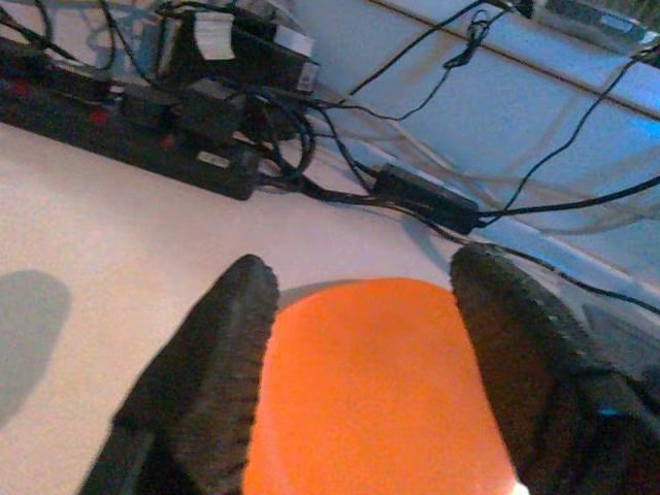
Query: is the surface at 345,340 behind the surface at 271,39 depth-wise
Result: No
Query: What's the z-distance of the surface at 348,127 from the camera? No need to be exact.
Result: 0.57 m
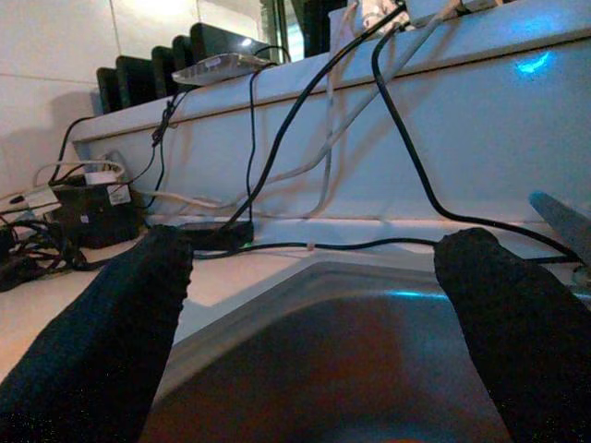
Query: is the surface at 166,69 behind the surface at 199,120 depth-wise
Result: Yes
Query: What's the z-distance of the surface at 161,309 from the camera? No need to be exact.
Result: 0.08 m
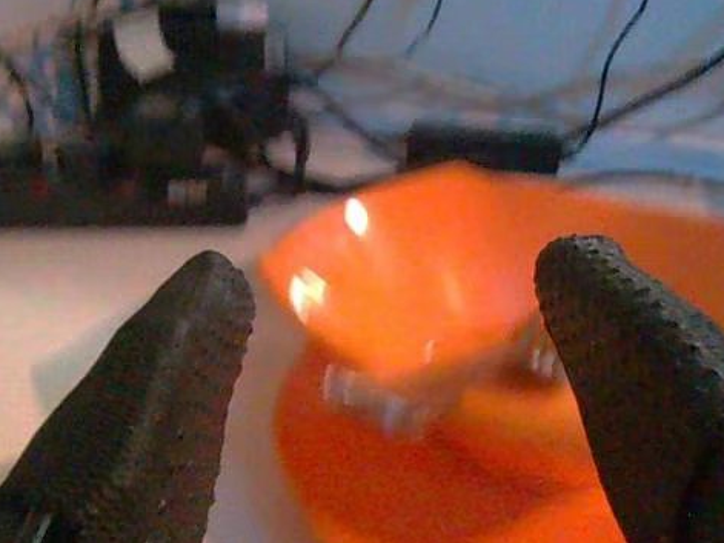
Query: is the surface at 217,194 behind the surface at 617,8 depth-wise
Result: No
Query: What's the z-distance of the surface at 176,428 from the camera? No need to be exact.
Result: 0.07 m
